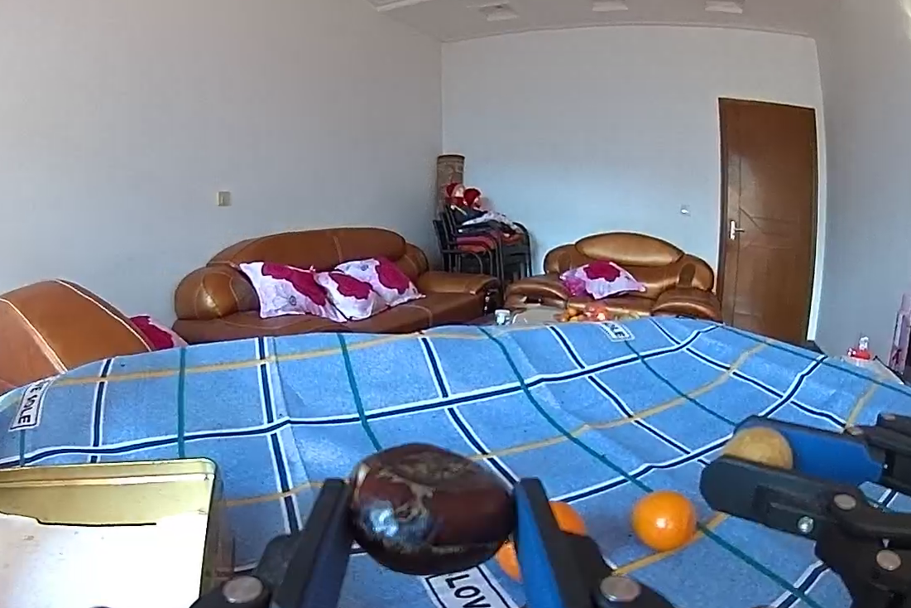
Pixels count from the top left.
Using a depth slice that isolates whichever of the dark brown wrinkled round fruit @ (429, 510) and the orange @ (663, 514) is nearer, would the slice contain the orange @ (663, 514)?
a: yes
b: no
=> b
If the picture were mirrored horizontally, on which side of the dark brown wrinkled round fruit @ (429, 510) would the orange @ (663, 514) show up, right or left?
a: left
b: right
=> a
